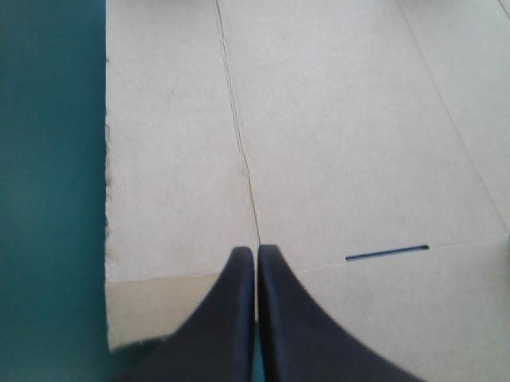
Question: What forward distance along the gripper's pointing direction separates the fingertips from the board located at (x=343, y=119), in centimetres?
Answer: 21.2 centimetres or so.

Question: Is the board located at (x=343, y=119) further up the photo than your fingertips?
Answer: Yes.

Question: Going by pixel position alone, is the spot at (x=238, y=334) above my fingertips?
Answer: No.

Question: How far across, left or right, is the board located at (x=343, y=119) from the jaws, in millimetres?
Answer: Close to 74 millimetres right.

